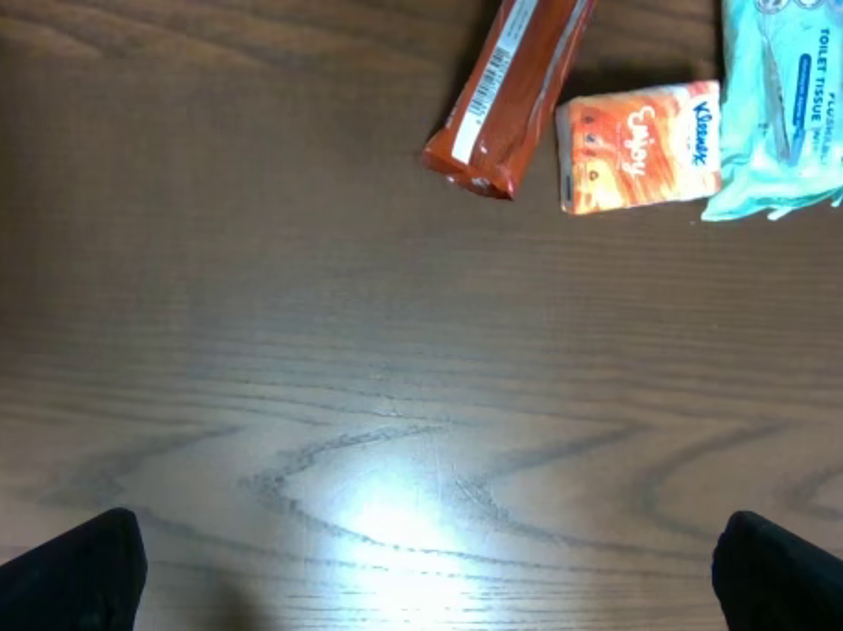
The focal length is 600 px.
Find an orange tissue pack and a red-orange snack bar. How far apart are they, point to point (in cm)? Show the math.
Orange tissue pack: at (639, 150), depth ≈ 27.9 cm
Red-orange snack bar: at (508, 93), depth ≈ 27.5 cm
Offset in the image plane ≈ 6.7 cm
Depth offset = 27.9 - 27.5 = 0.4 cm
Total distance = sqrt(offset in the image plane^2 + depth offset^2) = sqrt(6.7^2 + 0.4^2) = 6.7 cm
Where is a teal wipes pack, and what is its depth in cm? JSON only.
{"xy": [790, 102], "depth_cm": 27.3}
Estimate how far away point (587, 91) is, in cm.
30.3
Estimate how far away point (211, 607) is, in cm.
33.1
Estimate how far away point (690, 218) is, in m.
0.317
